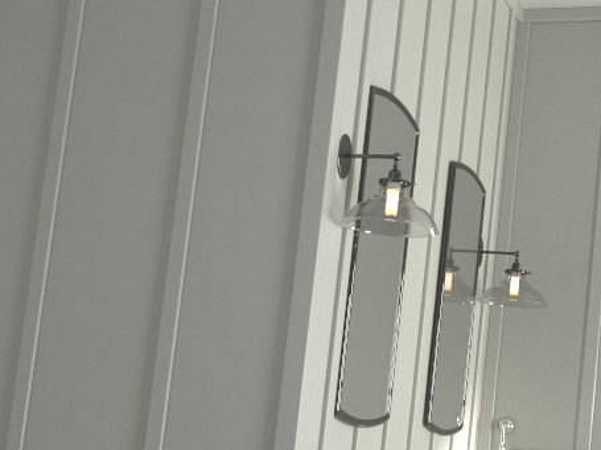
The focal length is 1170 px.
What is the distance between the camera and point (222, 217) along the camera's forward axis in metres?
2.83

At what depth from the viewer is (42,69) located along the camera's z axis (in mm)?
3118

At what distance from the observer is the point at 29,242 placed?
303 centimetres

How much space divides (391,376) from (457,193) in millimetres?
791

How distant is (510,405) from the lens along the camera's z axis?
4.25 metres

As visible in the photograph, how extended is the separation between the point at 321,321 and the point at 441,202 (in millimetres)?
1021

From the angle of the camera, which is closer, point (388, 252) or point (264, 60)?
point (264, 60)

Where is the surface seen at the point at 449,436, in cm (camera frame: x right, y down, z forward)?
(50, 70, 390)

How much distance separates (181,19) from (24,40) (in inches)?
19.0

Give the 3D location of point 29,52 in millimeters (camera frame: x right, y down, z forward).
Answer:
(-733, -468, 3146)

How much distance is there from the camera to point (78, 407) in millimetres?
2883

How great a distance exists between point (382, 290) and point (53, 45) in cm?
110

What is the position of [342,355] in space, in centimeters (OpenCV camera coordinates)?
(10, 32, 287)

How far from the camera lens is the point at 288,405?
8.74 ft

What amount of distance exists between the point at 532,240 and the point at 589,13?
0.87 metres

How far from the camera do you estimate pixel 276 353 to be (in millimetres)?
2710

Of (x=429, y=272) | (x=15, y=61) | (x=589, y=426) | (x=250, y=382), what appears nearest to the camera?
(x=250, y=382)

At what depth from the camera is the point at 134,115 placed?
298 centimetres

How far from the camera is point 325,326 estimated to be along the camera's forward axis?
280 centimetres

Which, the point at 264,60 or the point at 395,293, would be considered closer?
the point at 264,60

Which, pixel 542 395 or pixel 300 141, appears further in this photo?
pixel 542 395

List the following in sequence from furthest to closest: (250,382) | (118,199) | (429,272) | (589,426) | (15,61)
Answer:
1. (589,426)
2. (429,272)
3. (15,61)
4. (118,199)
5. (250,382)

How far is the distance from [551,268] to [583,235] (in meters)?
0.16
